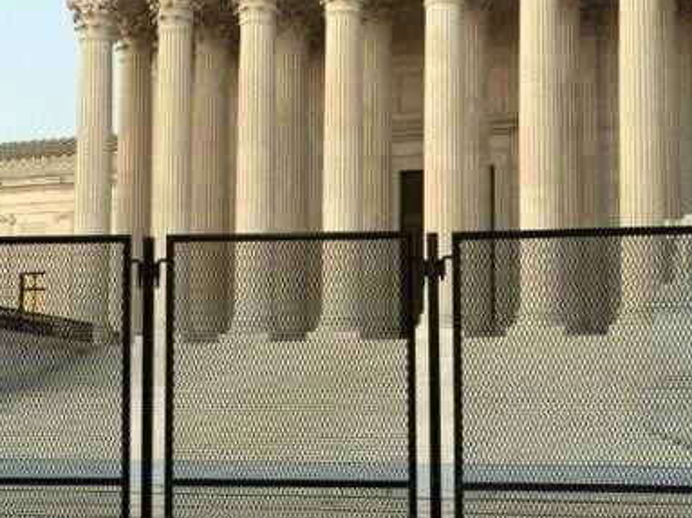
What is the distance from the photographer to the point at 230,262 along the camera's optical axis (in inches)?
1987

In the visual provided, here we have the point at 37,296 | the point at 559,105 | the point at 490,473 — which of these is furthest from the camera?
the point at 559,105

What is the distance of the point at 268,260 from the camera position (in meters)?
34.3

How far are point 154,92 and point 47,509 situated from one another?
118 feet

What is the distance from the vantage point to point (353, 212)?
49344 millimetres

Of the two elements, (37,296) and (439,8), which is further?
(439,8)

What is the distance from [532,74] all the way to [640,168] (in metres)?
4.46

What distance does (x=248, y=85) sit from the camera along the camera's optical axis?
168 ft

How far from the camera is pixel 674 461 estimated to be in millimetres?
12260

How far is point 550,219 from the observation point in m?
47.7

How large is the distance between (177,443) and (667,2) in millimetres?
38381

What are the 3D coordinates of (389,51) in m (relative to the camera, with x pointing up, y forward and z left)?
(7.23, 54.38, -1.49)

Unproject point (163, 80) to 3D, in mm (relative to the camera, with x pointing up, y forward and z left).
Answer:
(6086, 52697, 6209)

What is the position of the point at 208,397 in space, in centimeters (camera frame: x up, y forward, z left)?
(-122, 1361, 121)

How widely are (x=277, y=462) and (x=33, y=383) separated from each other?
287 cm

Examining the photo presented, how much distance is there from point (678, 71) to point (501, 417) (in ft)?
140

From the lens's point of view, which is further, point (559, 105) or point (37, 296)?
point (559, 105)

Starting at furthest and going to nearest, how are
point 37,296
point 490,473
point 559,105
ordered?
1. point 559,105
2. point 37,296
3. point 490,473

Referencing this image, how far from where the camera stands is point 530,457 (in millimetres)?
11283

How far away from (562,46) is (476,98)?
3.18 m

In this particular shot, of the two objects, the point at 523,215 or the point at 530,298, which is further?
the point at 523,215

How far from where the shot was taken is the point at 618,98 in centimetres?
5095

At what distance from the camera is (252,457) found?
12.3 m
